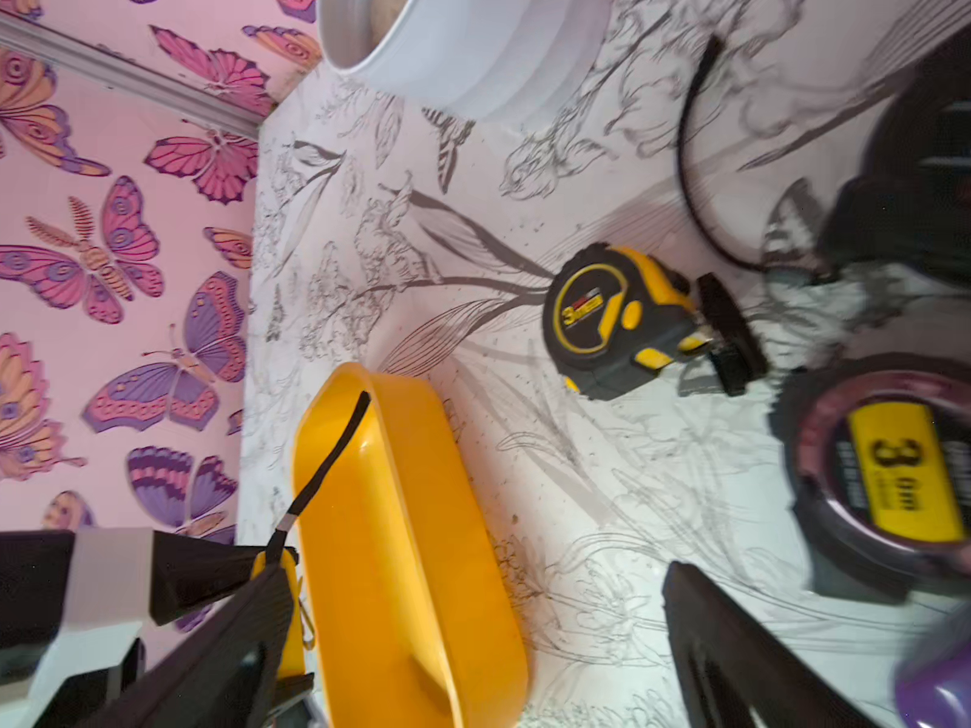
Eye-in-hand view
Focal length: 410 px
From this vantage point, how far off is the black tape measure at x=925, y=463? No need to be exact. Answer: 0.11m.
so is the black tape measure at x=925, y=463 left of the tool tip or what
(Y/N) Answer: N.
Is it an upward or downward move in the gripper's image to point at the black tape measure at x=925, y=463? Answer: Up.
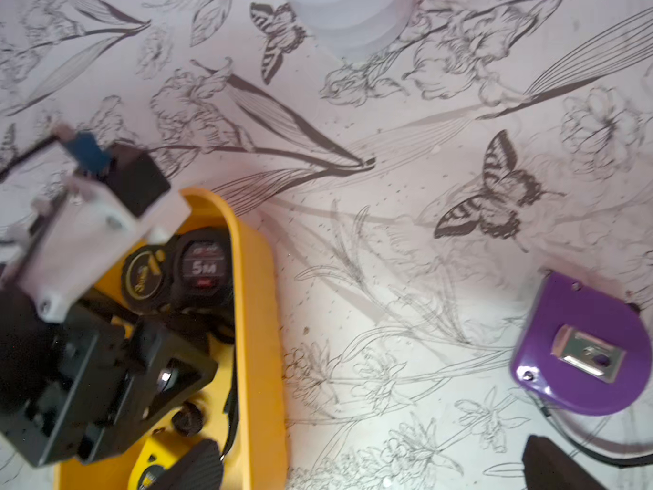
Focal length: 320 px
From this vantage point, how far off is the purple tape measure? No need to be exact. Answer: 0.18m.
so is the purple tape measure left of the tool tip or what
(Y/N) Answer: N.
